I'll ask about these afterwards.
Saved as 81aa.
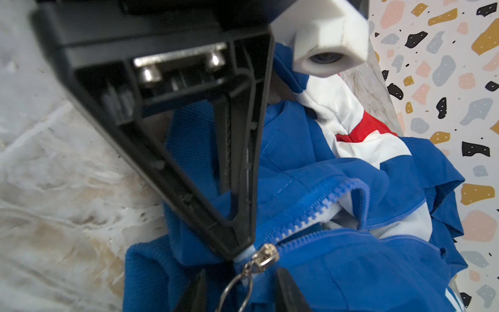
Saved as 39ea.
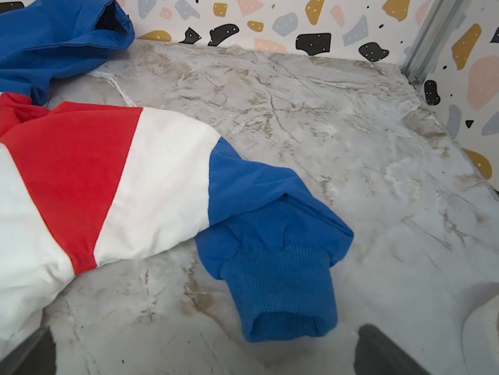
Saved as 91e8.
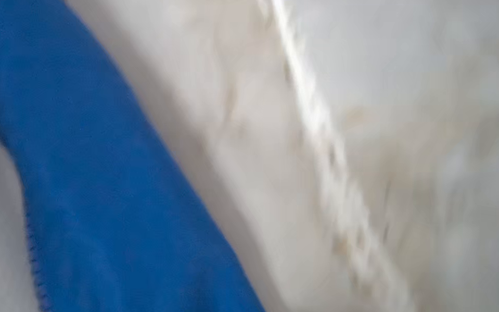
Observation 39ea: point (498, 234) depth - 29.8 centimeters
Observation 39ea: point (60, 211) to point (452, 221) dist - 32.1 centimeters
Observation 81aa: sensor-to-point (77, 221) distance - 11.3 centimeters
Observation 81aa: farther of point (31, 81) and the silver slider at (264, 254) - point (31, 81)
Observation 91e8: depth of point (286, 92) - 11.5 centimeters
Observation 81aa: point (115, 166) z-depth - 13.0 centimeters
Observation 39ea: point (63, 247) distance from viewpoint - 18.4 centimeters
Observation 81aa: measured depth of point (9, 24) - 11.6 centimeters
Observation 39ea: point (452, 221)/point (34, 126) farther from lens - point (452, 221)
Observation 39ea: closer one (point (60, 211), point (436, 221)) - point (60, 211)
